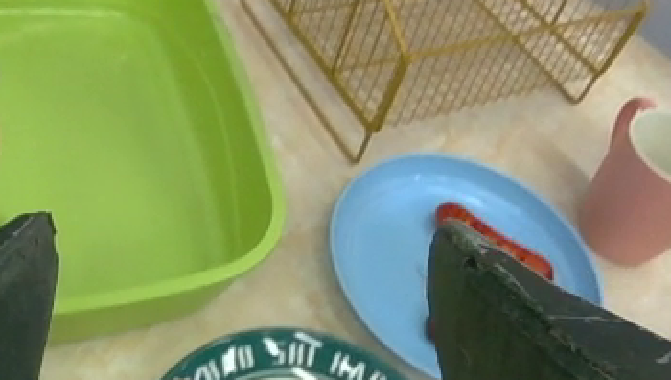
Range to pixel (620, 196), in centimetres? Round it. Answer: Approximately 63 cm.
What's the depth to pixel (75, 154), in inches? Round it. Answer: Approximately 23 in.
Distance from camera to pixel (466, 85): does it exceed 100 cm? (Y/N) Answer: N.
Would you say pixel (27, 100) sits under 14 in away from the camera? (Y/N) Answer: N.
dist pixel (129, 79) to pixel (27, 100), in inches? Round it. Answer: Approximately 3 in.
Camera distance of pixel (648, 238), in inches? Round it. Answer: Approximately 25 in.
